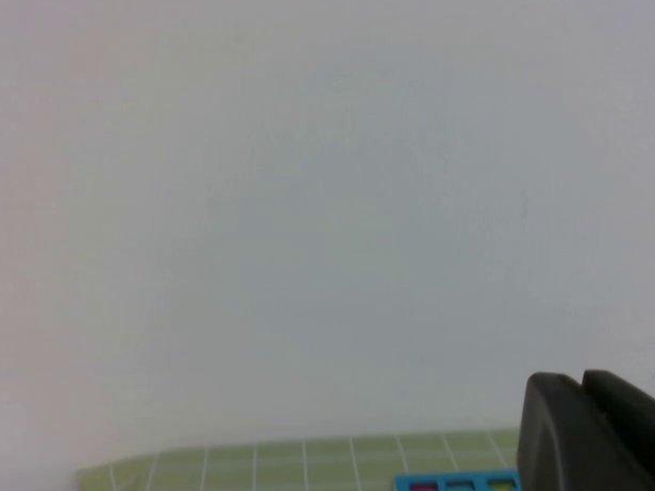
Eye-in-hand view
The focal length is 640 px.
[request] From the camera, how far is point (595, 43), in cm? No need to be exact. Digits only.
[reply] 57
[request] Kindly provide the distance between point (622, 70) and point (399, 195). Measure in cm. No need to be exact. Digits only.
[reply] 22
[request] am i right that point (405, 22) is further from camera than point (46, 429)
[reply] No
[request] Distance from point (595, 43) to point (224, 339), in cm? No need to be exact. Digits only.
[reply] 44
